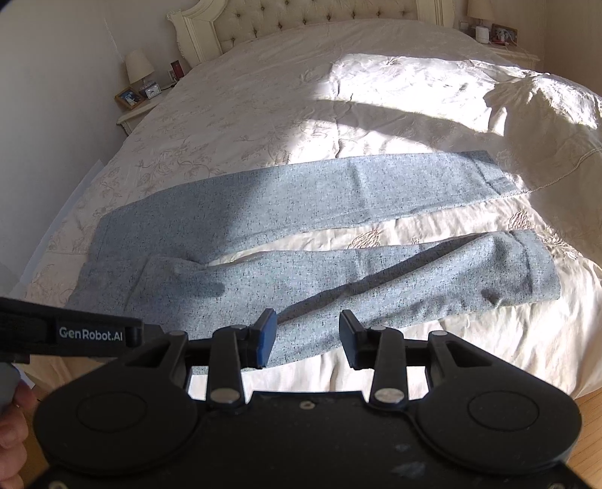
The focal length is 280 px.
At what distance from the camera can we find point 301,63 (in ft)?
3.426

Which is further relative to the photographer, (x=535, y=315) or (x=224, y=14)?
(x=224, y=14)

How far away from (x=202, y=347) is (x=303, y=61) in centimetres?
130.4

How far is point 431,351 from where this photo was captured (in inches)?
3.06

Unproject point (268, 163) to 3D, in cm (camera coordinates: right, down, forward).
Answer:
(-8.2, -17.0, 55.7)

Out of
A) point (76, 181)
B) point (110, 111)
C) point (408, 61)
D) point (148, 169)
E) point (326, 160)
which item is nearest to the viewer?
point (326, 160)

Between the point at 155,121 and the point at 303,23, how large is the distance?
1169 millimetres

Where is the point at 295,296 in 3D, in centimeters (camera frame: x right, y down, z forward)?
(-1.7, 6.6, 35.7)

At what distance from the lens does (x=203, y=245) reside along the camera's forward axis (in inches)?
17.52

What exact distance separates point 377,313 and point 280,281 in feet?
0.431

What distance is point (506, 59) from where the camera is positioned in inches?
44.03

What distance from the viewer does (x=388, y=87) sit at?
0.724 meters

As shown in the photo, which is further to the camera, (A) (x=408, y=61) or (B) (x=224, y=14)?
(B) (x=224, y=14)

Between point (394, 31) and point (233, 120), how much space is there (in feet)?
3.520

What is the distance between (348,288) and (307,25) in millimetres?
1745

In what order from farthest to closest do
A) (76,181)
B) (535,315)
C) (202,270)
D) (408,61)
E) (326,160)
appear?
(76,181)
(408,61)
(326,160)
(202,270)
(535,315)

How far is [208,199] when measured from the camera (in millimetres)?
520

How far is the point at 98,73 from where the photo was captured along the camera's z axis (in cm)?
127.6

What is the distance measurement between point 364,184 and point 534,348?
375mm

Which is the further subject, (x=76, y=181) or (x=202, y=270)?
(x=76, y=181)

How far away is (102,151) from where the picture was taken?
1431 mm

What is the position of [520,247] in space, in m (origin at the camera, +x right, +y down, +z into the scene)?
(0.284, 0.002, 0.296)

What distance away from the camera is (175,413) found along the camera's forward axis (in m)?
0.046
